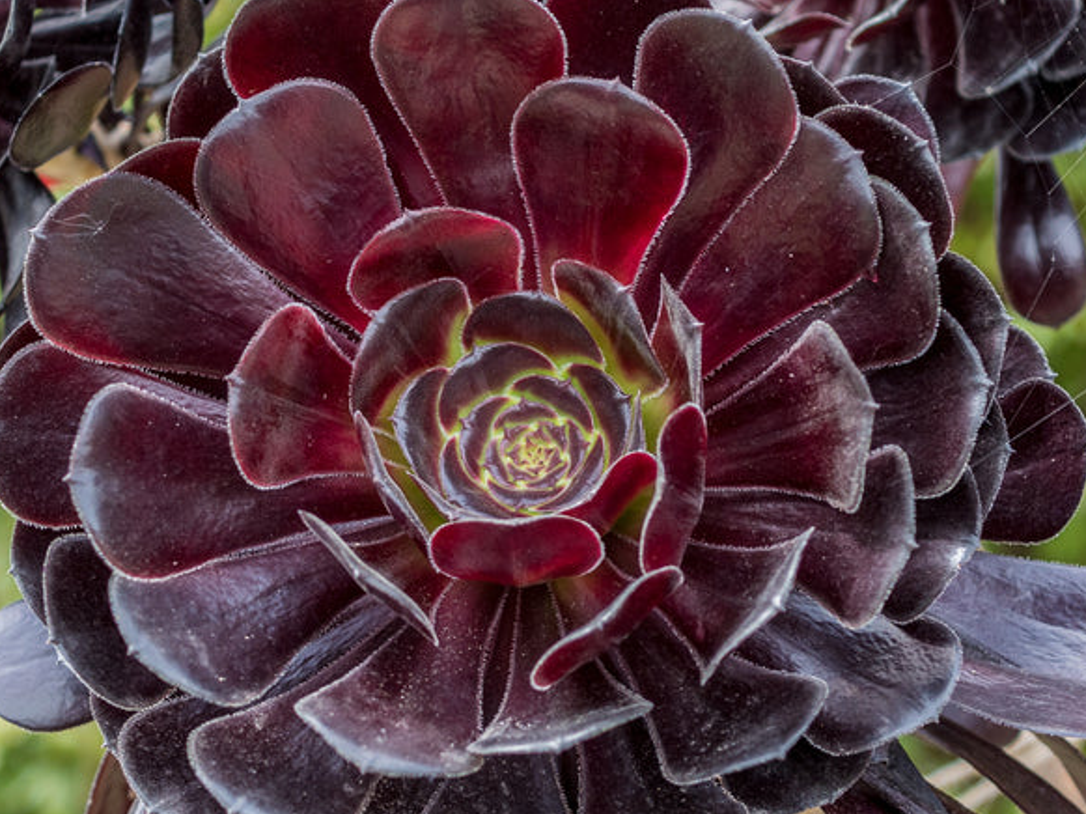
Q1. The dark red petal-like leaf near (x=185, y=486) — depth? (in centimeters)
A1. Roughly 33.5cm.

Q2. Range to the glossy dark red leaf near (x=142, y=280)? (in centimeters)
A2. Roughly 33.8cm.

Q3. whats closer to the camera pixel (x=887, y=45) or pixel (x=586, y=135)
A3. Pixel (x=586, y=135).

